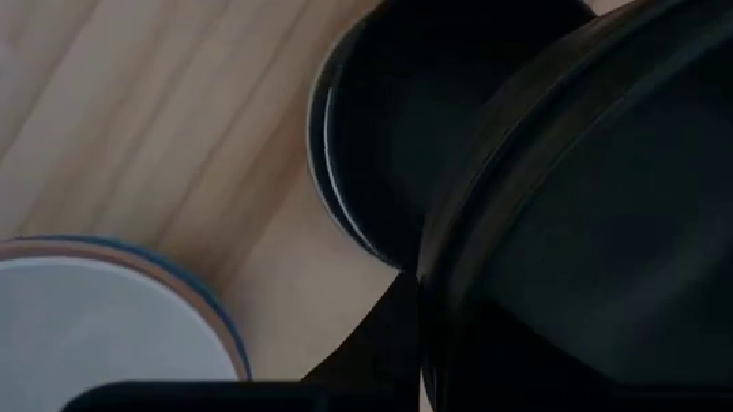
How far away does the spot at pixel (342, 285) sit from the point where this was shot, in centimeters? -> about 29.4 centimeters
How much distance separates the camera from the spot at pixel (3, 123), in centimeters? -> about 24.9 centimeters
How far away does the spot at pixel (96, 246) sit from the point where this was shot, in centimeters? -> about 18.8 centimeters
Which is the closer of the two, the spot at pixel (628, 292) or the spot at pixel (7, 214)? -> the spot at pixel (628, 292)
